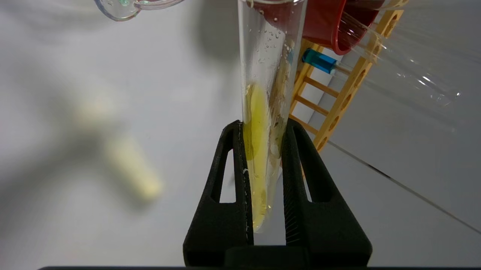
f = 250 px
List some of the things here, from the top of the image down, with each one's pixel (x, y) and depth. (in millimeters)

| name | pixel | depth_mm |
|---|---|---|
| red plastic cup | [323, 18] | 145 |
| wooden rack | [389, 19] | 236 |

